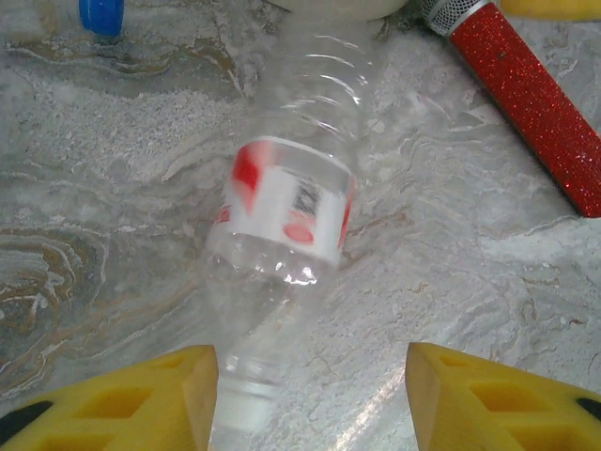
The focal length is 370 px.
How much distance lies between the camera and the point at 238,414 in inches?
7.33

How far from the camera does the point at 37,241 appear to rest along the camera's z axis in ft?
0.600

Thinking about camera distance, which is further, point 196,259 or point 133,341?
point 196,259

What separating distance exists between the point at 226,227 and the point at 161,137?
0.094 metres

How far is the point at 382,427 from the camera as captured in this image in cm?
20.5

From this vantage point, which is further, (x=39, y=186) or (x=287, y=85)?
(x=287, y=85)

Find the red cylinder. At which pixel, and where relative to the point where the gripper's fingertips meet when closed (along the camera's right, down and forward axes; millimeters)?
(526,102), offset (169, -130, 189)

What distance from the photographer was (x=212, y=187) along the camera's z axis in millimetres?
218

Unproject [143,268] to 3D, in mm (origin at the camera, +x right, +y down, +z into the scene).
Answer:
(-85, 22, 194)

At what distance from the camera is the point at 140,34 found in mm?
233

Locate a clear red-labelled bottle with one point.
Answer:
(282, 216)

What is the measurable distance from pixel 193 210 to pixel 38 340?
96mm

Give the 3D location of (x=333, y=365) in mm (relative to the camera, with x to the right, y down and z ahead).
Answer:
(16, 78, 208)

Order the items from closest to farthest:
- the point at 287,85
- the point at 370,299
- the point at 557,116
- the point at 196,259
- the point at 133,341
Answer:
the point at 133,341 → the point at 196,259 → the point at 370,299 → the point at 287,85 → the point at 557,116

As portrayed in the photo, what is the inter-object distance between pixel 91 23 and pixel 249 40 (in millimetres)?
98

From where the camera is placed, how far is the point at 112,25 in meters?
0.206

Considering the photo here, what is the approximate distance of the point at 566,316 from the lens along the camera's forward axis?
0.267 metres

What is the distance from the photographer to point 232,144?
230 mm

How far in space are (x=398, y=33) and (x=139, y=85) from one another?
0.686 feet
